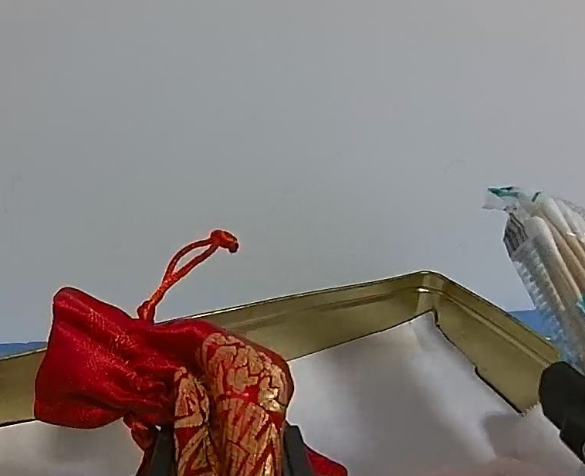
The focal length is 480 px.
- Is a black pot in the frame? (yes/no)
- no
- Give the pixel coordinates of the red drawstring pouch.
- <221, 443>
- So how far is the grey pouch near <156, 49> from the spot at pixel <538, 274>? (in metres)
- not visible
